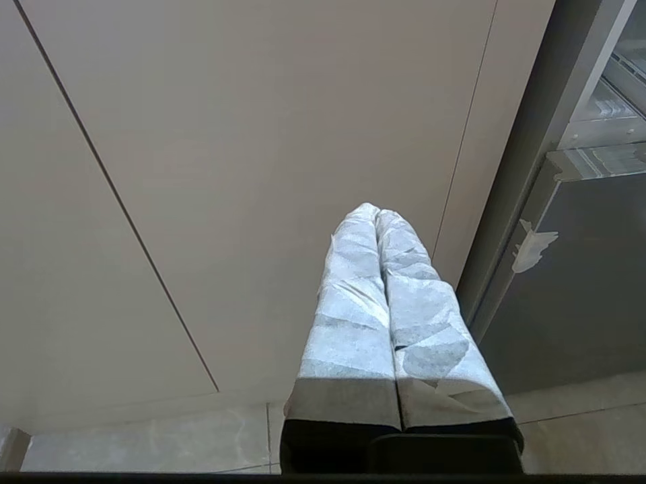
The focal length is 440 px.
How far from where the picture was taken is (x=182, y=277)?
68.6 cm

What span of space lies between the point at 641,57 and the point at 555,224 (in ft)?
0.73

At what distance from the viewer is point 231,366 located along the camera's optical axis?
0.93m

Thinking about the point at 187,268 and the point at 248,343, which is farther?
the point at 248,343

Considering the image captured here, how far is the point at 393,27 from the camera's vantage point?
1.477 ft

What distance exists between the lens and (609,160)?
55.7 cm

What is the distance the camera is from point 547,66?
52.8cm

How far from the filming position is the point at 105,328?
2.477ft

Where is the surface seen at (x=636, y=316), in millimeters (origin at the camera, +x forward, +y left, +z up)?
(858, -625, -148)

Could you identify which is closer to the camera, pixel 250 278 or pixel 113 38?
pixel 113 38

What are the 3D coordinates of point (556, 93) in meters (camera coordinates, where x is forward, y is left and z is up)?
(0.527, -0.282, 0.181)

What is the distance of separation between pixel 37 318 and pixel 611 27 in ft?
2.86

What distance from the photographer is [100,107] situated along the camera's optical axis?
1.525 feet

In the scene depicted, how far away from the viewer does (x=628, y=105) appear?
524 millimetres

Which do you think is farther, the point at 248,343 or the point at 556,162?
the point at 248,343

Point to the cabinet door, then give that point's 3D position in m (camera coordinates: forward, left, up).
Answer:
(242, 134), at (0.515, 0.094, 0.124)

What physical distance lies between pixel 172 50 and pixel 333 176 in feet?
0.79

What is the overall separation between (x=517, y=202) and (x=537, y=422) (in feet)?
2.31
